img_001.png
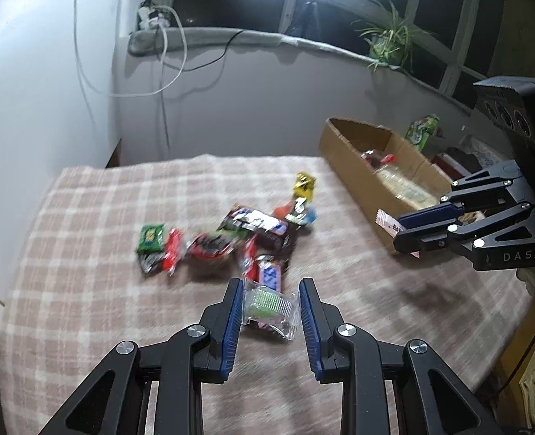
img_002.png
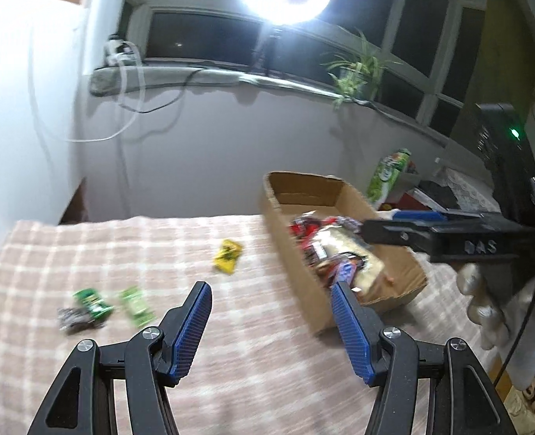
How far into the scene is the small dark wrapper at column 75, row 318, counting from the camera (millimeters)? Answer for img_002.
approx. 168 mm

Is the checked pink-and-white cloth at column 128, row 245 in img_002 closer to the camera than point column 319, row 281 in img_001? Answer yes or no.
no

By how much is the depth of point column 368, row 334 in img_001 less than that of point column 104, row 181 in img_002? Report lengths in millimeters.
546 mm

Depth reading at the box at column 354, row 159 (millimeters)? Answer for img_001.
approx. 296 mm

